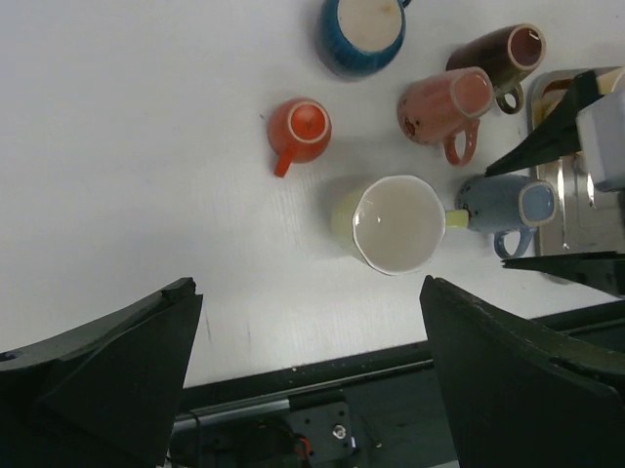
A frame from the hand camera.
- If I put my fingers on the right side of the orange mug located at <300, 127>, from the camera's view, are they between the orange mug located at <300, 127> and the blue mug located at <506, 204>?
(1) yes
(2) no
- 1
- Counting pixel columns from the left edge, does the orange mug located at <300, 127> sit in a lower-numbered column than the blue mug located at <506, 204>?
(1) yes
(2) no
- 1
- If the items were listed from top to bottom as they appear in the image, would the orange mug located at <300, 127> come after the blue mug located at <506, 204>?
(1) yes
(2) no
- 2
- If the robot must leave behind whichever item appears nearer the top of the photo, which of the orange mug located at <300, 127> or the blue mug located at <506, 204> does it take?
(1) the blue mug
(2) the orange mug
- 1
